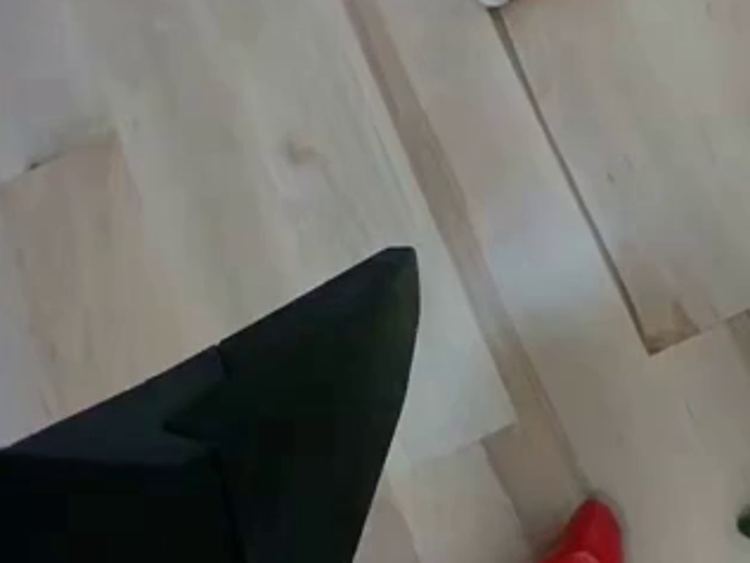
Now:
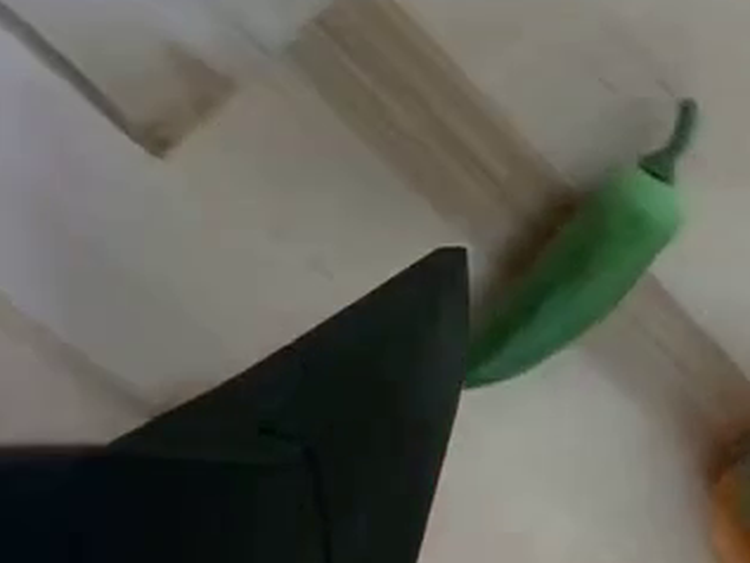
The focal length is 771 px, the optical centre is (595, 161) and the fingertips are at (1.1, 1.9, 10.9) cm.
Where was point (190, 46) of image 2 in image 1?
[683, 306]
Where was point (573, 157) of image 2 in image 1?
out of view
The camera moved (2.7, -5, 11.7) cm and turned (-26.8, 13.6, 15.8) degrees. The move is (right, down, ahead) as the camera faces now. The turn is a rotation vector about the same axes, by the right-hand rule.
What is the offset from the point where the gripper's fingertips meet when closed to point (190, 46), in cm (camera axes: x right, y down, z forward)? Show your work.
Same point in image 1: (683, 306)
Lens distortion: small
With the camera's turn undone = (683, 306) rotated by (26.8, -13.6, -15.8) degrees = (484, -64)
Parallax in x = 484 - 190 = 294 px
Pixels from centre = 484 - 595 = -111 px
Depth = (focal length * move right - pixels from centre * move ahead) / parallax = (771 * 2.7 - (-111) * 11.7) / 294 = (2081.7 - (-1298.7)) / 294 = 3380.4 / 294 = 11.5 cm
Right of the camera = (x - centre x) * depth / focal length = (190 - 595) * 11.5 / 771 = -6.0 cm
Down from the camera = (y - centre y) * depth / focal length = (46 - 161) * 11.5 / 771 = -1.7 cm
Offset = (right, down, depth) - fingertips = (-6.0, -1.7, 11.5) - (1.1, 1.9, 10.9) = (-7.1, -3.6, 0.6) cm
Would the fingertips close on that exact spot? no
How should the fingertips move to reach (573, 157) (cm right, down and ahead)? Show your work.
Same point in image 1: out of view, so can't triangulate
Depth by eye: about 12.7 cm
Right of the camera = (x - centre x) * depth / focal length = (573 - 595) * 12.7 / 771 = -0.4 cm
Down from the camera = (y - centre y) * depth / focal length = (157 - 161) * 12.7 / 771 = -0.1 cm
Offset = (right, down, depth) - fingertips = (-0.4, -0.1, 12.7) - (1.1, 1.9, 10.9) = (-1.5, -2.0, 1.8) cm
Would the fingertips close on that exact spot? no
